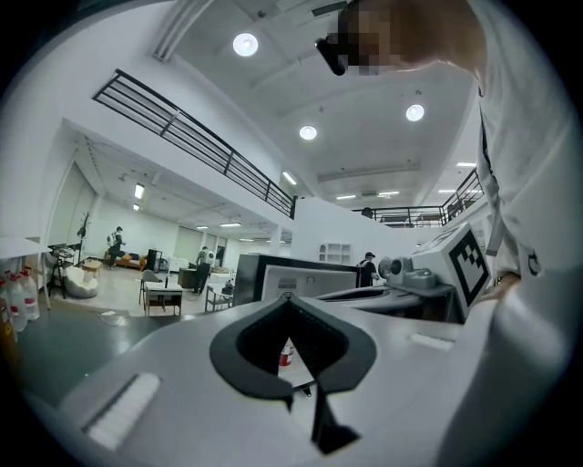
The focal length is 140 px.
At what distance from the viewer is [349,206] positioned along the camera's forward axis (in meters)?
8.55

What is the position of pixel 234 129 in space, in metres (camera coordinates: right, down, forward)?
(-1.469, -2.791, 3.148)

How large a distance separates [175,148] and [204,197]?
1532 millimetres

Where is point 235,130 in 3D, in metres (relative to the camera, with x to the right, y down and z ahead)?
(-1.449, -2.775, 3.173)

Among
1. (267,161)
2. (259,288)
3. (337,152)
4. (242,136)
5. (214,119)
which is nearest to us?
(259,288)

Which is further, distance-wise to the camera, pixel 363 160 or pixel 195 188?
pixel 363 160

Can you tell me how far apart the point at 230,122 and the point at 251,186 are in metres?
1.92

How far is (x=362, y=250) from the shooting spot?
378.9 centimetres

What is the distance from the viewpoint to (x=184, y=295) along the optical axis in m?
3.45

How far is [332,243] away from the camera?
4.28 metres

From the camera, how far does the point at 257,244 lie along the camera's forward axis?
805.7cm

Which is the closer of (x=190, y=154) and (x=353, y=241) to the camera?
(x=190, y=154)

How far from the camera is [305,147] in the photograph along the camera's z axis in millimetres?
5356

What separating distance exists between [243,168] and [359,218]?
12.324 feet

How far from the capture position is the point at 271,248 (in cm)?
441.0

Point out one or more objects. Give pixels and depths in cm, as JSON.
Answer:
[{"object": "distant hall", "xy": [163, 274], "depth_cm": 500.1}]

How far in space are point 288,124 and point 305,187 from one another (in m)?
3.09

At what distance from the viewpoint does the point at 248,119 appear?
131.15 inches
